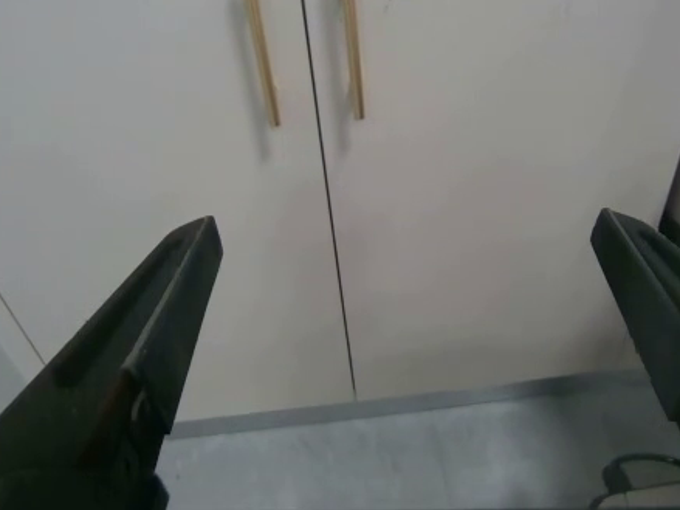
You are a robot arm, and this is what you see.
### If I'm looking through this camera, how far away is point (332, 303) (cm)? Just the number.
67.7

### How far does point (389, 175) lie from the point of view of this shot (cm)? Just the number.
57.1

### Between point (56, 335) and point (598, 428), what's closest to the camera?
point (56, 335)

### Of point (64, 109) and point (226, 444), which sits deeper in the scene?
point (226, 444)

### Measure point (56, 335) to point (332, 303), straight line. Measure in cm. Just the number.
36.4

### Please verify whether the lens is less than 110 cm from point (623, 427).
Yes

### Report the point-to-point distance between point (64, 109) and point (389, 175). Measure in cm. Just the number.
33.8

